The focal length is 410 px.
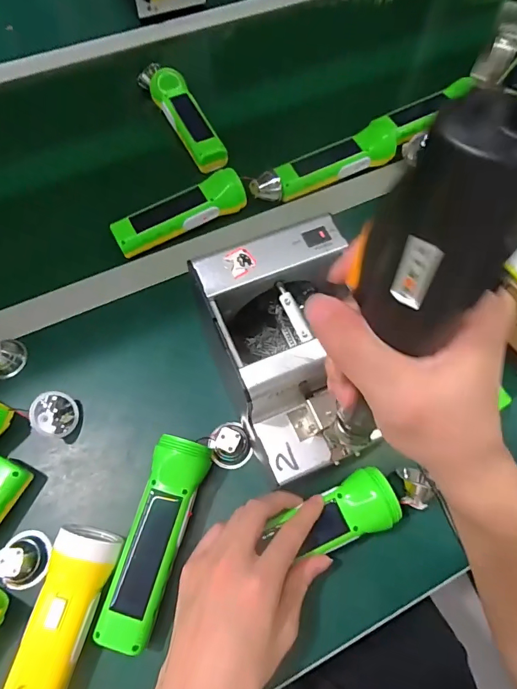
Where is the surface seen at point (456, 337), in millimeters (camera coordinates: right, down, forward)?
(86, -3, 177)

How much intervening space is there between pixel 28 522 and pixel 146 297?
24.3 cm

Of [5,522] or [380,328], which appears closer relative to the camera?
[380,328]

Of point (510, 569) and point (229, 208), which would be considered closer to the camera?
point (510, 569)

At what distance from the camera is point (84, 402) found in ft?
1.383

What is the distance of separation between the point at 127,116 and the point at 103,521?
61.4cm

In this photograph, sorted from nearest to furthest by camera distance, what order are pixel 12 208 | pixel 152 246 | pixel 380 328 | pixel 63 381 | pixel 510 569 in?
pixel 380 328 < pixel 510 569 < pixel 63 381 < pixel 152 246 < pixel 12 208

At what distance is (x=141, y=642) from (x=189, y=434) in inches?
6.74

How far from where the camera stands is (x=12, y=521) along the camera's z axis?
37.2cm

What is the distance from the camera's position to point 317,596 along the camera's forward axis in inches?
13.96

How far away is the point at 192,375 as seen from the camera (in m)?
0.421

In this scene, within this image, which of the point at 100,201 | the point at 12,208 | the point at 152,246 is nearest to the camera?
the point at 152,246

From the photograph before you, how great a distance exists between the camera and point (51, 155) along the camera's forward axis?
60.3 centimetres

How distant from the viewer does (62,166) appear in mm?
616

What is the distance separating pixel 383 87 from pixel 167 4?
21.61 inches

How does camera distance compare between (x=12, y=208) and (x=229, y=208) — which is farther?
(x=12, y=208)

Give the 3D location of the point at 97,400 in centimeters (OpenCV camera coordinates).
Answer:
(-16.6, 5.8, 42.2)

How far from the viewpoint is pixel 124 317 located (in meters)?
0.441

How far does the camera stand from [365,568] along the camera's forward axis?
368 millimetres

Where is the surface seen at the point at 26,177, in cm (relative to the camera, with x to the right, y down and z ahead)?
(-33.2, -23.9, 58.6)

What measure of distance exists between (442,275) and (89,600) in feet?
1.134

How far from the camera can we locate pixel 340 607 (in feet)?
1.158

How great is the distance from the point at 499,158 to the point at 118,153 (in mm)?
683
